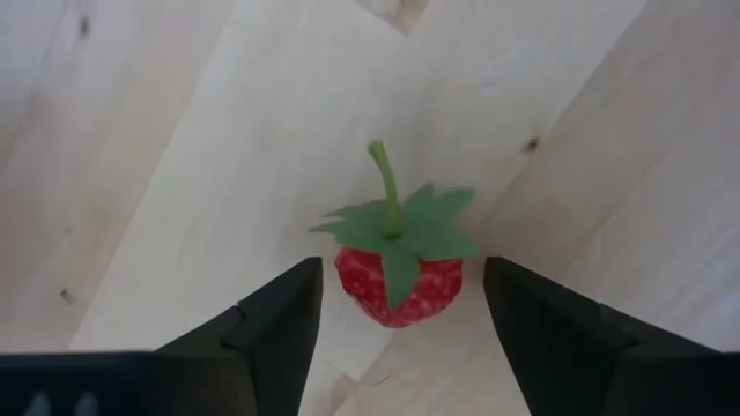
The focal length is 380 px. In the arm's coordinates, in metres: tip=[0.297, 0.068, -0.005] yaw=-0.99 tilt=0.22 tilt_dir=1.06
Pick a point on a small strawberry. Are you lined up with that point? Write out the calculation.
Small strawberry: pixel (398, 272)
Going straight down, the gripper lands at: (407, 276)
Gap right in the picture ≈ -0.002 m
Gap up in the picture ≈ 0.004 m
Picture right, in the arm's axes = (cos(yaw), sin(yaw)) = (cos(-0.99), sin(-0.99)) = (0.549, -0.836)
Picture up, in the arm's axes = (-sin(yaw), cos(yaw)) = (0.836, 0.549)
Move = gap right × picture right + gap up × picture up = -0.002 × (0.549, -0.836) + 0.004 × (0.836, 0.549) = (0.002, 0.004) m
Goal = tip + move = (0.297, 0.068) + (0.002, 0.004) = (0.299, 0.072) m
Distance to move = √(0.002² + 0.004²) = 0.004 m
Lined up (within 0.02 m)? 0.004 < 0.02, so yes
